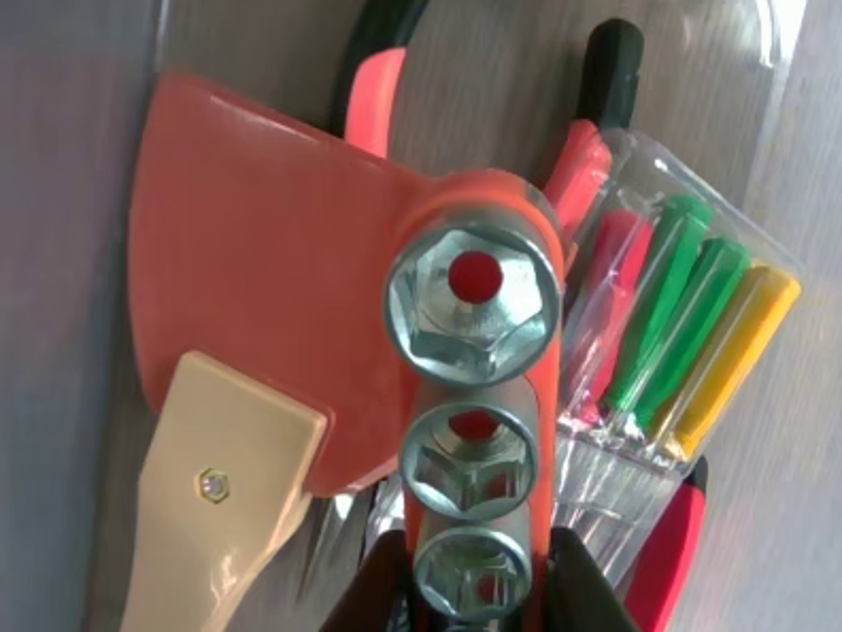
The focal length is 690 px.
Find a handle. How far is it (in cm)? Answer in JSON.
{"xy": [239, 435], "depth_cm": 14.3}
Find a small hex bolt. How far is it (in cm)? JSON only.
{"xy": [215, 490], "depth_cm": 14.4}
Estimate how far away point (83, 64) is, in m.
0.150
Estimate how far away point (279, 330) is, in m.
0.145
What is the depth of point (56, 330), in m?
0.160
